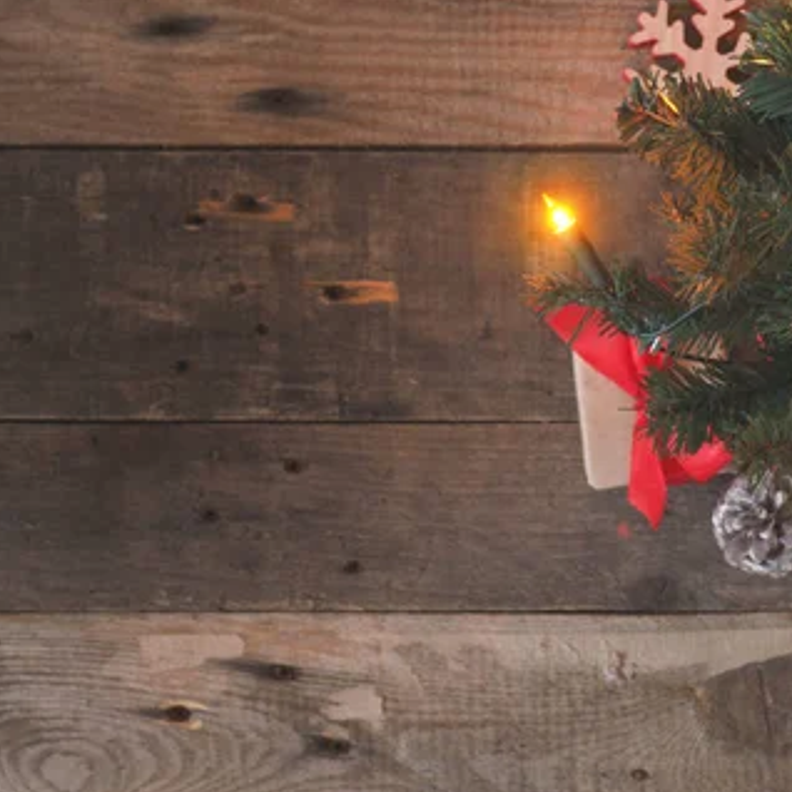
what depth is the wooden snowflake ornament at
[A] 94.0 centimetres
[B] 46.9 centimetres
Answer: [A] 94.0 centimetres
the depth at the pine cone?
[A] 60.7 centimetres
[B] 143.0 centimetres
[C] 93.1 centimetres
Answer: [C] 93.1 centimetres
Measure the straight-line distance from the pine cone at (770, 524) to the wooden snowflake ornament at (706, 43).
[A] 22.9 centimetres
[B] 41.2 centimetres
Answer: [A] 22.9 centimetres
In this photo, does the red ribbon bow lie less than 200 centimetres from the point the shot was taken from?
[A] No
[B] Yes
Answer: [B] Yes
Tell me the distance from the viewpoint to point (56, 718).
[A] 67.7 centimetres
[B] 96.7 centimetres
Answer: [B] 96.7 centimetres
How far does point (783, 389) sit from the red ribbon bow at (631, 382)?
[A] 27.2 centimetres
[B] 12.4 centimetres
[C] 18.4 centimetres
Answer: [B] 12.4 centimetres
